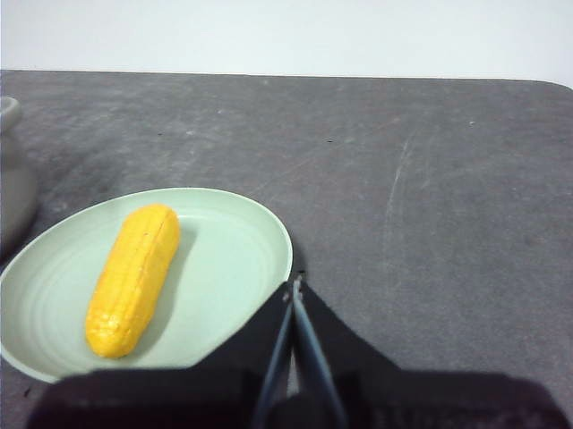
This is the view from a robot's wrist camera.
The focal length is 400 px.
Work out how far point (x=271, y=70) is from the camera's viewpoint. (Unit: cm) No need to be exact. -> 76 cm
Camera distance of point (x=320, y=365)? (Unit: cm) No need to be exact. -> 8 cm
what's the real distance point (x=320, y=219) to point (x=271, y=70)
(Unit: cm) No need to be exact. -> 48 cm
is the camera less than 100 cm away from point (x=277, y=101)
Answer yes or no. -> yes
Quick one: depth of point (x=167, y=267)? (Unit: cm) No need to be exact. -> 30 cm
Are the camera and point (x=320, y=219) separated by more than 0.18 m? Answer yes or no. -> yes
